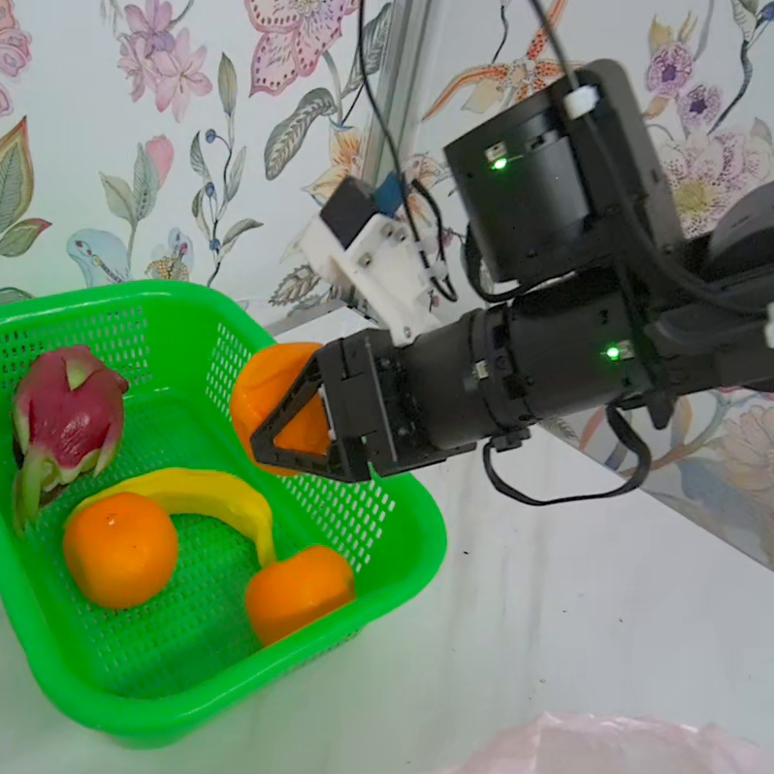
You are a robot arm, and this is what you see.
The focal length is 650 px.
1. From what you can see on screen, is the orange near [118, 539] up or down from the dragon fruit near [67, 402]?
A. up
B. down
B. down
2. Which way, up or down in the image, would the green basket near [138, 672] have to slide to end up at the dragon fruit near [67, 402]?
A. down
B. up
B. up
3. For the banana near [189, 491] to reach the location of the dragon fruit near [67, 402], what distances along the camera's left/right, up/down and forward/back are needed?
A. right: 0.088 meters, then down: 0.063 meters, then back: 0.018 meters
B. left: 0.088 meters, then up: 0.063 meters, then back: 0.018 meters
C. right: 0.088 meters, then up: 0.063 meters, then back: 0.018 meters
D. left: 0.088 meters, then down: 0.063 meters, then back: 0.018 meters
B. left: 0.088 meters, then up: 0.063 meters, then back: 0.018 meters
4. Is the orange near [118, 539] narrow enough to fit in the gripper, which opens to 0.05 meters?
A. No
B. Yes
A. No
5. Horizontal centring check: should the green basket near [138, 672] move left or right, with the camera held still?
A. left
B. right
B. right
